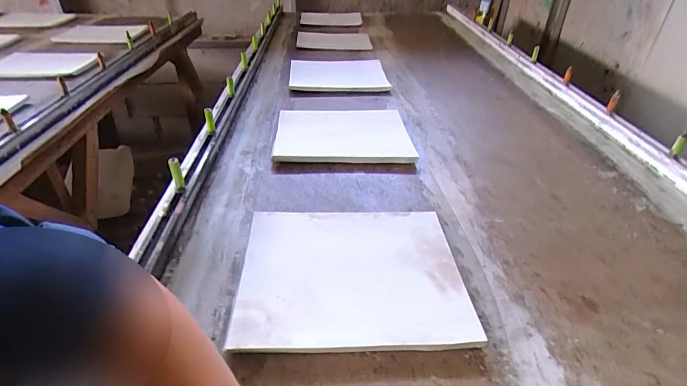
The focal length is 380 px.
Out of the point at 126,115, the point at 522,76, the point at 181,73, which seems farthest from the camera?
the point at 126,115

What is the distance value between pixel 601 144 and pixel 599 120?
0.095m

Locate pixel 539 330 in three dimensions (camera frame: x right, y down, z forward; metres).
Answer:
(0.221, 0.155, 0.429)

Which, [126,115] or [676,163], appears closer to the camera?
[676,163]

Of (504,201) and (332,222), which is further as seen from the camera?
(504,201)

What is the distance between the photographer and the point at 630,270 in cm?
51.4

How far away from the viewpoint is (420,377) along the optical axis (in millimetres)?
377

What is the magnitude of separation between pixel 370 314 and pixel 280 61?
0.957 m

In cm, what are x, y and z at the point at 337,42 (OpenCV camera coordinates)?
(-2.2, -59.7, 151.3)

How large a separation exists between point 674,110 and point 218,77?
6.959ft

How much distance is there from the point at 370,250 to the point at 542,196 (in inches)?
13.32

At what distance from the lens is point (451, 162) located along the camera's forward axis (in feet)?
2.368

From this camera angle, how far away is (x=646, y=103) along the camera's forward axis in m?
1.304

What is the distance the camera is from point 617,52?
1.400 metres

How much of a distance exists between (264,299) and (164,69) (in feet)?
5.225

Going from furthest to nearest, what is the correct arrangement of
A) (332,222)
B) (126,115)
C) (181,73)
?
(126,115) → (181,73) → (332,222)

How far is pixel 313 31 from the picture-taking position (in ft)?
5.085

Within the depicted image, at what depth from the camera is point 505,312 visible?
0.446 m

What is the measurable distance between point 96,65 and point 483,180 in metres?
1.082

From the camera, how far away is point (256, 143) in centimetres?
76.1

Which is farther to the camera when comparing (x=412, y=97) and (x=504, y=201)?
(x=412, y=97)

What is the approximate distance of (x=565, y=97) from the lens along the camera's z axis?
993 mm

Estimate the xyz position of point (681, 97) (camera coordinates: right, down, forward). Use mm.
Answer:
(1077, -303, 1211)
